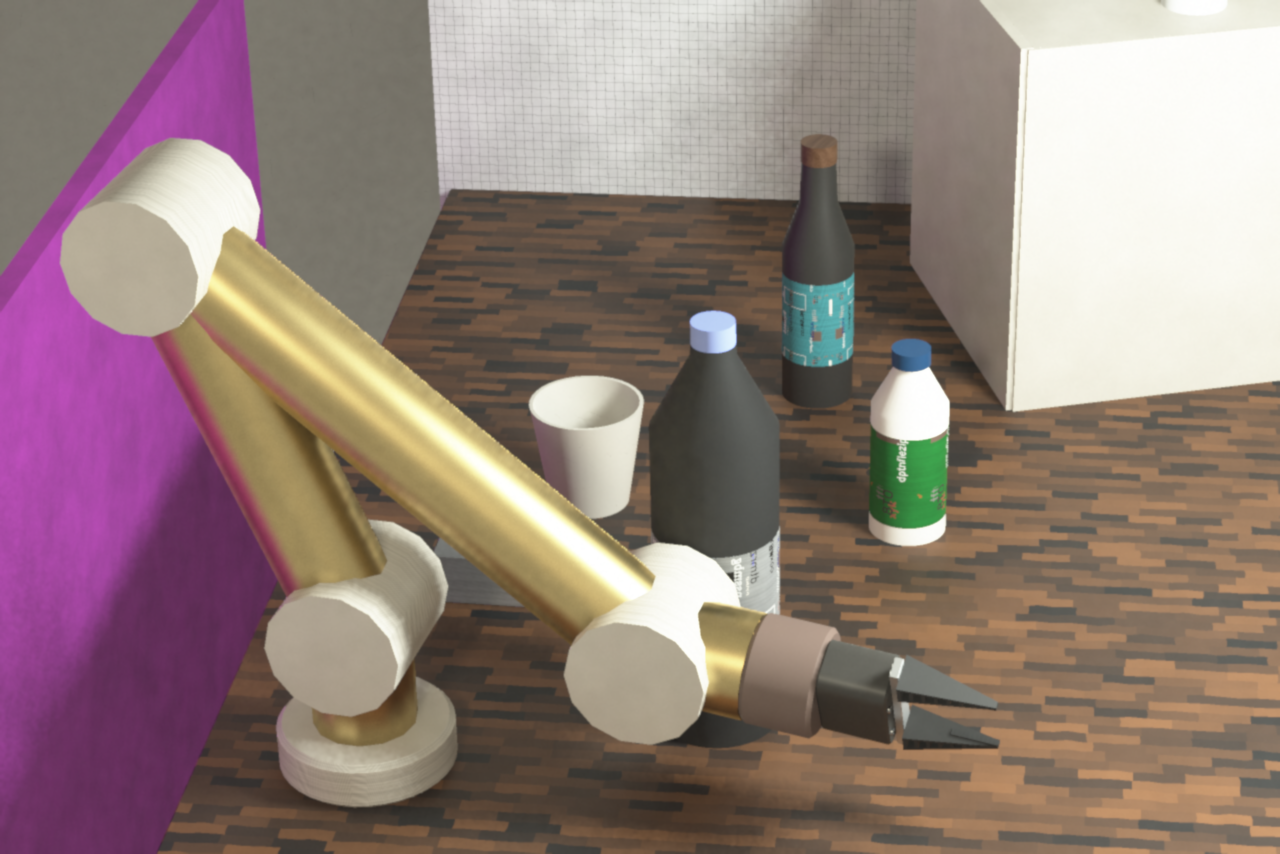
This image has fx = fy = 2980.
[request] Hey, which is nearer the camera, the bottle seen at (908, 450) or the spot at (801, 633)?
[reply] spot at (801, 633)
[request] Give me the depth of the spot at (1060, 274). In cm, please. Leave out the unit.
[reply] 244
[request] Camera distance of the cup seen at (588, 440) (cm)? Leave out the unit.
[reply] 231
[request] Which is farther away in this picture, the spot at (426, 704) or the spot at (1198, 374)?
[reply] spot at (1198, 374)
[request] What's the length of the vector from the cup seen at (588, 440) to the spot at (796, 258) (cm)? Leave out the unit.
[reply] 26
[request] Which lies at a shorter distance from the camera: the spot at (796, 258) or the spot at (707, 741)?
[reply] spot at (707, 741)
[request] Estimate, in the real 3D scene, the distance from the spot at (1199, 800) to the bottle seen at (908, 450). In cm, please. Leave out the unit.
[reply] 39
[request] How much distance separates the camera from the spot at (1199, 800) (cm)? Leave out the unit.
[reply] 201
